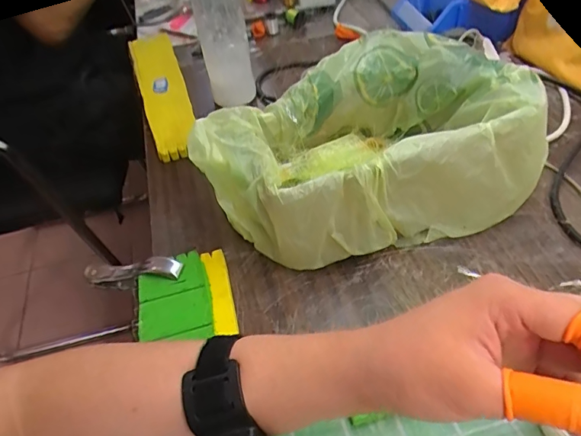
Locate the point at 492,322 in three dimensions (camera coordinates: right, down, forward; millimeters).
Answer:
(100, 52, 227)

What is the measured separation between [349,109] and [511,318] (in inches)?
12.60

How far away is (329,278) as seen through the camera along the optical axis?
17.07 inches

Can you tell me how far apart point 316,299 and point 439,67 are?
0.861 ft

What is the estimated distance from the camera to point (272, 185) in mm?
387

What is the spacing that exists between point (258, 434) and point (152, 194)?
0.374m

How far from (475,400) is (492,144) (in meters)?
0.258

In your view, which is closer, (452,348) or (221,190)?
(452,348)

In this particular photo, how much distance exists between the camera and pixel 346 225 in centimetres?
41.0

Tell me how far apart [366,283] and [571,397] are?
0.238m

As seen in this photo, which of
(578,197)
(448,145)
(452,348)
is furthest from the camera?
(578,197)

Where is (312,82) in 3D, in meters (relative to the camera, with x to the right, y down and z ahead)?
(0.023, -0.143, 0.483)

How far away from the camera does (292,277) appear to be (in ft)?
1.456

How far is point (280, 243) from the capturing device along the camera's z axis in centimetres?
42.4

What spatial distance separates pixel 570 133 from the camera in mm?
553

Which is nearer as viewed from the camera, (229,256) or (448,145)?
(448,145)

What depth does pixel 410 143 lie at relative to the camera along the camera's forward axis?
0.401m

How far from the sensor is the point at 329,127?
1.623 ft

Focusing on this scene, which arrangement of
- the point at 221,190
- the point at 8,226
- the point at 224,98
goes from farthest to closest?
the point at 8,226 > the point at 224,98 > the point at 221,190

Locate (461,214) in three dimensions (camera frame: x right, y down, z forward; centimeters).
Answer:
(16.3, -0.3, 43.4)

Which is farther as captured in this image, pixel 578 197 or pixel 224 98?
pixel 224 98

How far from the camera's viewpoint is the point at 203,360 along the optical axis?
0.932ft

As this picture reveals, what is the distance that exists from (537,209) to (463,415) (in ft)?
1.065
